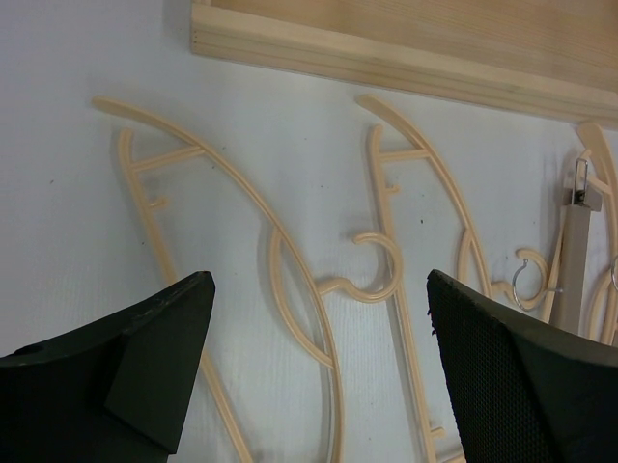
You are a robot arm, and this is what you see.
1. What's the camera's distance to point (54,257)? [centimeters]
about 29.0 centimeters
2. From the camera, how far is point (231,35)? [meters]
about 0.306 meters
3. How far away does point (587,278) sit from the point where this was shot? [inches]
about 17.3 inches
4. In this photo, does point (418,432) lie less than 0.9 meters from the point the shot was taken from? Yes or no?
yes
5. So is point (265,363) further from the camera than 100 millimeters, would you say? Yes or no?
yes
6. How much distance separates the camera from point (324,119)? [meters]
about 0.362 meters
